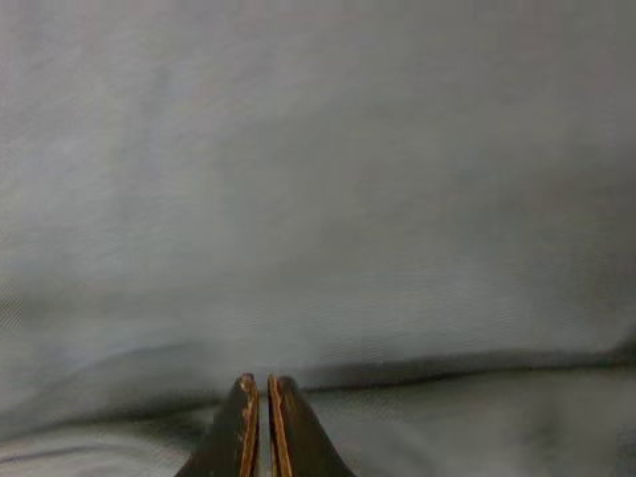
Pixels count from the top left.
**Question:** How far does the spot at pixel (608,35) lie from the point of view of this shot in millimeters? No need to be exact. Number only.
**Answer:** 163

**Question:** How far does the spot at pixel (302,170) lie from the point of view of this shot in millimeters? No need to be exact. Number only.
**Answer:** 139

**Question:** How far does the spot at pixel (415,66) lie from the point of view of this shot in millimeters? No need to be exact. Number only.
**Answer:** 150

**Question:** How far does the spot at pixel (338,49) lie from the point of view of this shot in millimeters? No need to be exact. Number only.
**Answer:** 148

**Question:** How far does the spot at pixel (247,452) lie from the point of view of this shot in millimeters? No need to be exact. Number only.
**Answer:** 61

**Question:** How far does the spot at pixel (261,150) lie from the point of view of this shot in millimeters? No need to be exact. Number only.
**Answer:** 138

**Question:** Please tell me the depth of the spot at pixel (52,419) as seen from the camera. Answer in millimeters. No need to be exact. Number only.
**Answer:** 117

